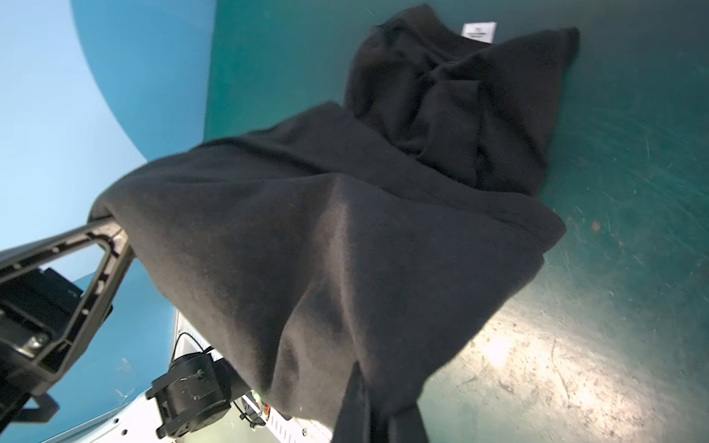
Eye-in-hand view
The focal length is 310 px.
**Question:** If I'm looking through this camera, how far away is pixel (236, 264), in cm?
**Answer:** 14.5

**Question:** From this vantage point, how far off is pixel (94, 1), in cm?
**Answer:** 47.7

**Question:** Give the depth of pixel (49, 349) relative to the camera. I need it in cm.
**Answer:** 15.3

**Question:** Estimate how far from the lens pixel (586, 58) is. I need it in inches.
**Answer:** 9.3

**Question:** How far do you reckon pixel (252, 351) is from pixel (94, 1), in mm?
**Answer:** 628

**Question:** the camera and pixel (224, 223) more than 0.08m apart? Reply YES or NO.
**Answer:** YES

